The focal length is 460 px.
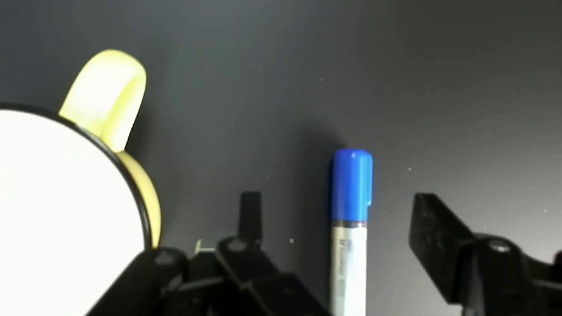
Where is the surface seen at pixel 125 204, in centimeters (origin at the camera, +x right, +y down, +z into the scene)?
(-5.1, 1.5, 14.9)

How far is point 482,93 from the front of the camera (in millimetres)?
261

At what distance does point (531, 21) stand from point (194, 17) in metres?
0.184

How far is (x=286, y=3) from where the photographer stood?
0.802ft

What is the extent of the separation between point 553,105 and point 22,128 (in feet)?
0.870

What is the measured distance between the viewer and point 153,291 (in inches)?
4.00

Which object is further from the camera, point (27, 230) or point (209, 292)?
point (27, 230)

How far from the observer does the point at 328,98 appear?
24.8 centimetres

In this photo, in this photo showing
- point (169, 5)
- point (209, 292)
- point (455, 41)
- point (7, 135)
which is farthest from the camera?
point (455, 41)

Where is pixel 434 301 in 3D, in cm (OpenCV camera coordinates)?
(8.4, 7.9, 25.8)

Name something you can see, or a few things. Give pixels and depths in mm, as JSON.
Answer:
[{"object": "marker", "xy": [351, 188], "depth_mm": 239}]

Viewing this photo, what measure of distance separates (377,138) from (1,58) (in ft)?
0.642

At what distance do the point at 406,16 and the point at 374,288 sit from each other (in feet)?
0.486

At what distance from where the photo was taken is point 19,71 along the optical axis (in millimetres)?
224

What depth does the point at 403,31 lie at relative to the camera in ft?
0.834

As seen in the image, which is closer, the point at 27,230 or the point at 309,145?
the point at 27,230

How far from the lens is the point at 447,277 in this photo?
141 mm

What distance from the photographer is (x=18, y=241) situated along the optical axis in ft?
0.480
